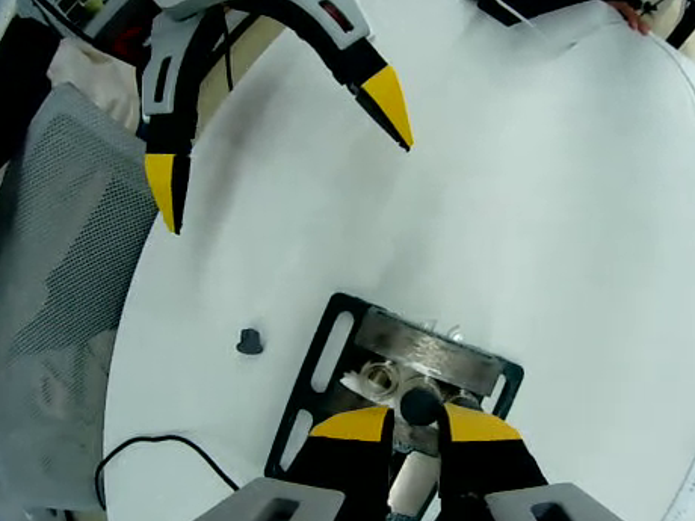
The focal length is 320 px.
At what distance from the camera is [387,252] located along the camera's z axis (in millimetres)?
212

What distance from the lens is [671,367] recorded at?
153 millimetres

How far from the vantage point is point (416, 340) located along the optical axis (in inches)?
6.23

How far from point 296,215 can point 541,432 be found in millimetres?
235

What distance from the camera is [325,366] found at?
0.667ft

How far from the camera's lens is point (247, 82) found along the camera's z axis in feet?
0.873

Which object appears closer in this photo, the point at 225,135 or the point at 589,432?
the point at 589,432

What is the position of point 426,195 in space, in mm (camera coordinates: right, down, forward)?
(55, -46, 216)

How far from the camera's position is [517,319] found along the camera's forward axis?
18.9 cm

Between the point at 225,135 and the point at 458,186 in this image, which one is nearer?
the point at 458,186

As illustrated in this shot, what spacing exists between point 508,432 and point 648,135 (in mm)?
323

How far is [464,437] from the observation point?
0.079 meters

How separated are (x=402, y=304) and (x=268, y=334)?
0.095 m

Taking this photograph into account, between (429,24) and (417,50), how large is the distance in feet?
0.151

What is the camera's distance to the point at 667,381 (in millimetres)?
151

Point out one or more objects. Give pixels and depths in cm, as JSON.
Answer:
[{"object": "small black rubber stopper", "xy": [420, 406], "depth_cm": 11.7}]

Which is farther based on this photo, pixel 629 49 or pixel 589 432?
pixel 629 49

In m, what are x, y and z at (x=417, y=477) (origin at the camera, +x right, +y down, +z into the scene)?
(0.036, 0.130, 0.156)
